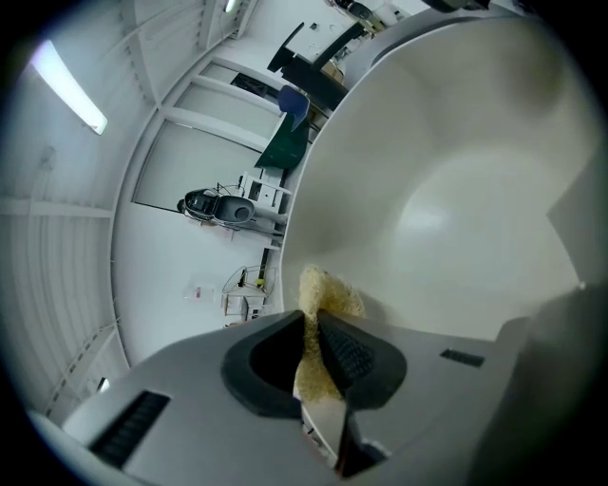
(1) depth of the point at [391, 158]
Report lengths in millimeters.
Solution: 120 mm.
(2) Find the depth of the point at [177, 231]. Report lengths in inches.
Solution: 72 in.
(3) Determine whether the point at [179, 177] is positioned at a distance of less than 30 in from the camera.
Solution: No.
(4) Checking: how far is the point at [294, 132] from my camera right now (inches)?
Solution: 77 in.
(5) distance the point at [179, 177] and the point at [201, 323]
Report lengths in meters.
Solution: 2.55 m.
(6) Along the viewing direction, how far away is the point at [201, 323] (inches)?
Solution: 79 in.
